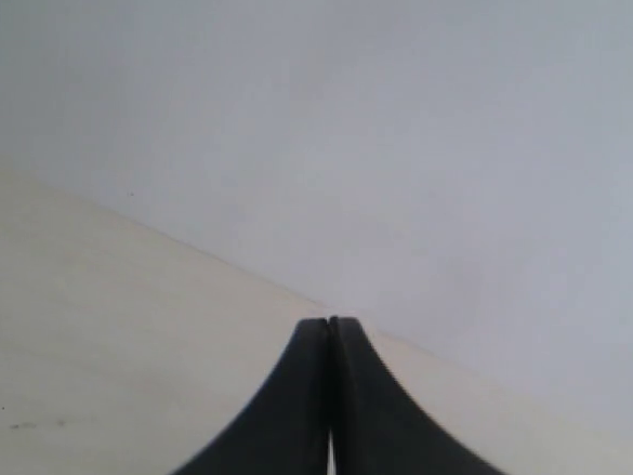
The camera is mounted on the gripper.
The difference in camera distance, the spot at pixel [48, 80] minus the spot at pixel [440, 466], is 51 cm.
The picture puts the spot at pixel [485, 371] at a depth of 85 cm.
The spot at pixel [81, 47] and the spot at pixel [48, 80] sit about 5 cm from each other.
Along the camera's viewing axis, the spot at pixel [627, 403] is 92 cm out.
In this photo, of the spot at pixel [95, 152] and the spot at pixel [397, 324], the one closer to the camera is the spot at pixel [95, 152].
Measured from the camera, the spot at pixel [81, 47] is 56 cm away.
